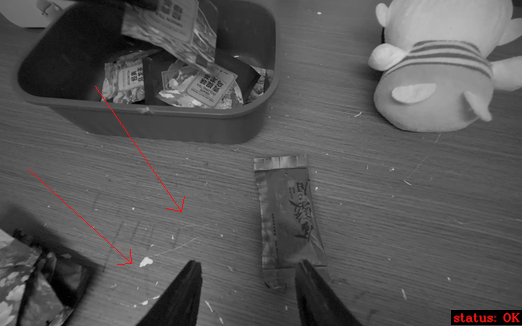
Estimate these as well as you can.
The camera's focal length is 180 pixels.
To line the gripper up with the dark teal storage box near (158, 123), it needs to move 8.7 cm left.
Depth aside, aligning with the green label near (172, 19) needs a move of 6.5 cm left and 11.9 cm up.
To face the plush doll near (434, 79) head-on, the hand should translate 16.6 cm right and 7.8 cm up.
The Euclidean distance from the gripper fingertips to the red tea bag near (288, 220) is 7.3 cm.
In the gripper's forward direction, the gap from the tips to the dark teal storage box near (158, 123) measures 10.1 cm.
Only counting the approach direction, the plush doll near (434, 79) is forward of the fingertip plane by 12.2 cm.
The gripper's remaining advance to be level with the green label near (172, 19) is 11.4 cm.
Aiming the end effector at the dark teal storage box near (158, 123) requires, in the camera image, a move up.
